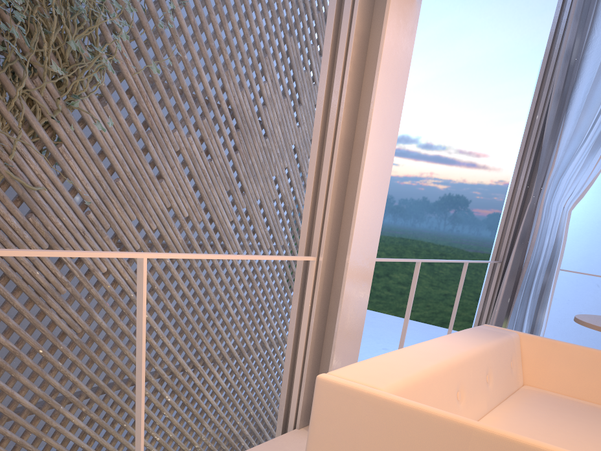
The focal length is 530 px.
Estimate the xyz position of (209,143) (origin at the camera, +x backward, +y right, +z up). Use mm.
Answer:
(-3434, -515, 424)

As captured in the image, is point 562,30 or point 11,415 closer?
point 11,415

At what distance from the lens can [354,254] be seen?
1435mm

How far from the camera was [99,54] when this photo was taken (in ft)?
8.28

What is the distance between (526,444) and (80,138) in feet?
7.96

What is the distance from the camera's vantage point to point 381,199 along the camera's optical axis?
151cm

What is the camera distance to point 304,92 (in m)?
4.33

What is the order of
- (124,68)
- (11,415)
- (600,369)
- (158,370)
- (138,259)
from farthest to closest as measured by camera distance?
(158,370) > (124,68) > (11,415) > (600,369) > (138,259)

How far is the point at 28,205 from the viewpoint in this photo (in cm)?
242

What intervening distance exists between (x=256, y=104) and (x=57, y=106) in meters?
1.62

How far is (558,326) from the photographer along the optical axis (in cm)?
844

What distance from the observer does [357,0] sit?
1.45 meters

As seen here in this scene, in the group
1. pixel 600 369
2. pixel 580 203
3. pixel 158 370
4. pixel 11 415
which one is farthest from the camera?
pixel 580 203

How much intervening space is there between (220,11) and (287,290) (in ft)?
6.11

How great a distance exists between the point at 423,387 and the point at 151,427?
2.72m

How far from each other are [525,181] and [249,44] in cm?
178

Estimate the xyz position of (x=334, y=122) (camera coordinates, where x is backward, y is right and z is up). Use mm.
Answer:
(-1464, 82, 227)

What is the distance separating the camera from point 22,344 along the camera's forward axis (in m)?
2.42

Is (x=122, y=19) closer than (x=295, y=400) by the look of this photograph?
No

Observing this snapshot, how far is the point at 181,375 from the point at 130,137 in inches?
53.3

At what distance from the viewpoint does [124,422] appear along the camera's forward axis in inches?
114

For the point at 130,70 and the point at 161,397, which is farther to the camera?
the point at 161,397

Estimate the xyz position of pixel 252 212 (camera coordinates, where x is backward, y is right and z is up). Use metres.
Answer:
(-3.88, -0.32, 0.08)
